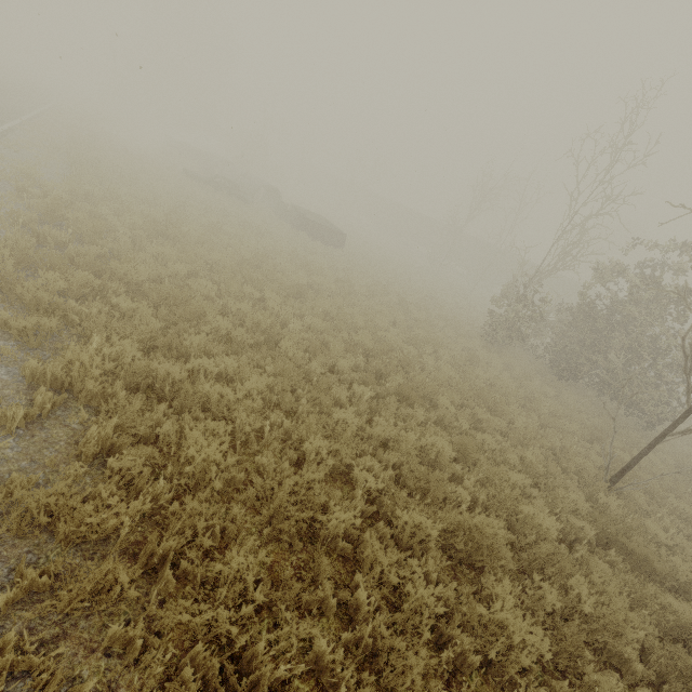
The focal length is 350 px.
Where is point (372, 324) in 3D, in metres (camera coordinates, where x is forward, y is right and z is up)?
(11.48, 0.88, 0.70)

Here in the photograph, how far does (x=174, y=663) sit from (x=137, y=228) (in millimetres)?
10951

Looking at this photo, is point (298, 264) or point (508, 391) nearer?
point (508, 391)

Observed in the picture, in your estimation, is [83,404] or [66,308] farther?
[66,308]

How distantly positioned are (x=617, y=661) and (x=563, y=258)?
14688 millimetres

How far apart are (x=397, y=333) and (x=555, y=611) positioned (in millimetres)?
8877

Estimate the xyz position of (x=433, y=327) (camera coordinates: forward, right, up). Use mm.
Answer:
(15461, 3889, 846)

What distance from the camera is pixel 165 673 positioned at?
2.82 metres

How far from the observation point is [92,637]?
2760 mm

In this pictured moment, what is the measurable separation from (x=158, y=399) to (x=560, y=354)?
17.3 meters

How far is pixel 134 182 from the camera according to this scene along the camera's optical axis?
50.0ft

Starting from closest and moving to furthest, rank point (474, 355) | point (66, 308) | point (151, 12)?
point (66, 308), point (474, 355), point (151, 12)

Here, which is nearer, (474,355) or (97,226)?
(97,226)

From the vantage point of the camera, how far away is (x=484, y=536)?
486 cm

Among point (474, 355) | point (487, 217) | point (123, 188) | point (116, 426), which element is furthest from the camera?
point (487, 217)

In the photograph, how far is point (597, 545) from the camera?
670 cm

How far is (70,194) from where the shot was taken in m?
11.0

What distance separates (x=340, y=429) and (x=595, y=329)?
45.9ft

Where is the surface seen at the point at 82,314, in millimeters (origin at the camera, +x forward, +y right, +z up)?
(5930, -4512, 547)

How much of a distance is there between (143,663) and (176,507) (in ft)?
3.71

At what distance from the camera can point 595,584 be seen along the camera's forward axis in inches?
204

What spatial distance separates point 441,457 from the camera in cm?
644
